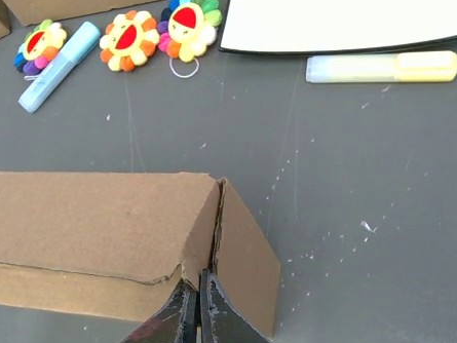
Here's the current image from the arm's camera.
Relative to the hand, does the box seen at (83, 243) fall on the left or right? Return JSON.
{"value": "left"}

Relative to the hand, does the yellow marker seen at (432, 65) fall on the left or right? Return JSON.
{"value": "right"}

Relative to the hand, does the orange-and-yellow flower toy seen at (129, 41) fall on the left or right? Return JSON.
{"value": "left"}

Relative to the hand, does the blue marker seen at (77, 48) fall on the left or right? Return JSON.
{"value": "left"}

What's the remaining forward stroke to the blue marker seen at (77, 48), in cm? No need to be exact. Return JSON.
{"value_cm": 34}

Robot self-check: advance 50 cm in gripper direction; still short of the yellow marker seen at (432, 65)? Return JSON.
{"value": false}

